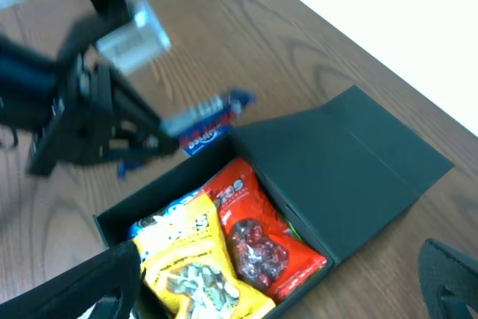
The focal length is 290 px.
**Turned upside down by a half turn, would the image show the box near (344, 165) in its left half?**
yes

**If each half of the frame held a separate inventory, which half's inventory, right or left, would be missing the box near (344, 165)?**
left

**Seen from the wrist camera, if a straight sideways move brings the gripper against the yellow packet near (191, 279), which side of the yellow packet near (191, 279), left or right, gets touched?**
right

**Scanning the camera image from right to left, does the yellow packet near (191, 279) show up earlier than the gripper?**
no

